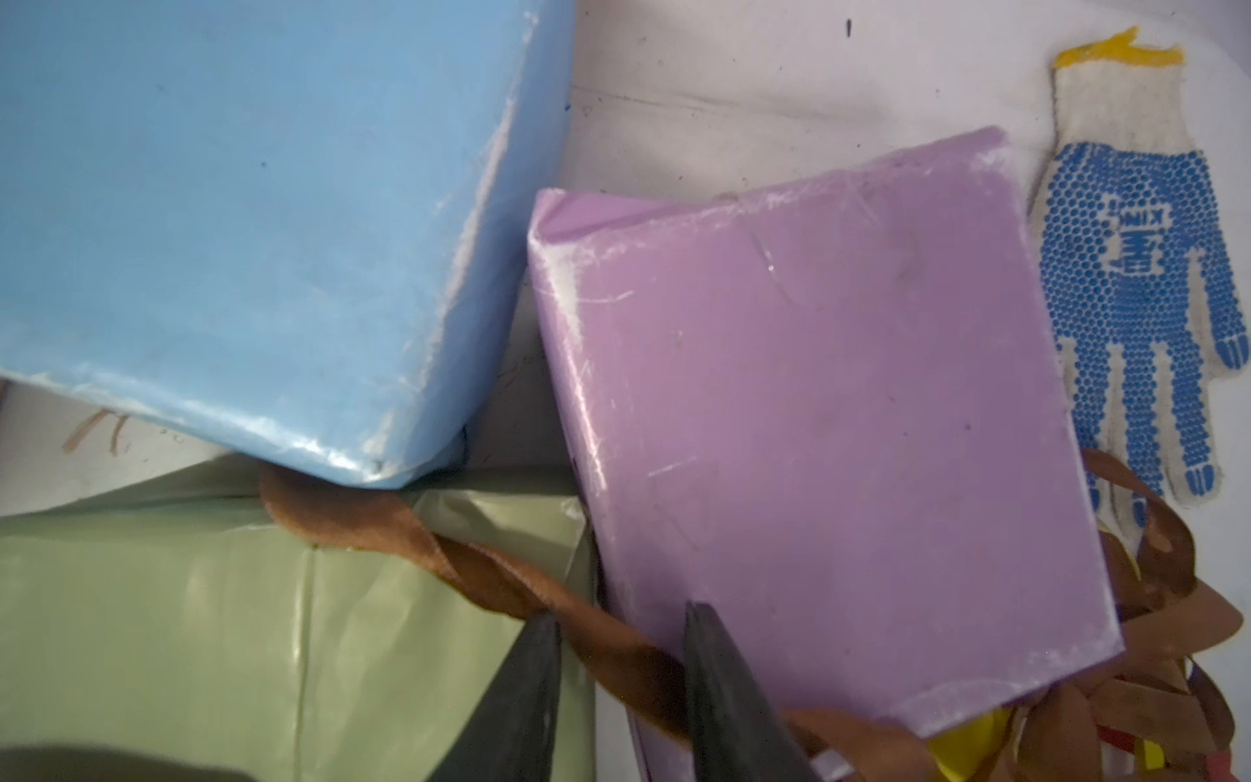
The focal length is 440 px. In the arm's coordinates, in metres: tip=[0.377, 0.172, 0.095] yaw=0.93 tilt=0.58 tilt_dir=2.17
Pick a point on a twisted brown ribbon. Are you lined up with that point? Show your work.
Twisted brown ribbon: at (474, 567)
Going straight down, the gripper lands at: (620, 632)
Offset right in the image ≈ -0.032 m
Offset up in the image ≈ 0.012 m
Image right, in the arm's axes = (cos(yaw), sin(yaw)) = (cos(0.93), sin(0.93)) = (0.598, 0.802)
Image up, in the arm's axes = (-sin(yaw), cos(yaw)) = (-0.802, 0.598)
Move = offset right · image right + offset up · image up = -0.032 · (0.598, 0.802) + 0.012 · (-0.802, 0.598) = (-0.029, -0.018) m
New position = tip + move = (0.377, 0.172) + (-0.029, -0.018) = (0.348, 0.154) m
Distance to move = √((-0.029)² + (-0.018)²) = 0.034 m
Lined up (within 0.02 m)? 0.034 ≥ 0.02, so no
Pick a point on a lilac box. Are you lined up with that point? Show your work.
Lilac box: at (811, 405)
Going straight down, the gripper lands at: (620, 632)
Offset right in the image ≈ 0.045 m
Offset up in the image ≈ 0.046 m
Image right, in the arm's axes = (cos(yaw), sin(yaw)) = (cos(0.93), sin(0.93)) = (0.598, 0.802)
Image up, in the arm's axes = (-sin(yaw), cos(yaw)) = (-0.802, 0.598)
Move = offset right · image right + offset up · image up = 0.045 · (0.598, 0.802) + 0.046 · (-0.802, 0.598) = (-0.010, 0.064) m
New position = tip + move = (0.377, 0.172) + (-0.010, 0.064) = (0.367, 0.236) m
Distance to move = √((-0.010)² + 0.064²) = 0.065 m
Lined up (within 0.02 m)? 0.065 ≥ 0.02, so no
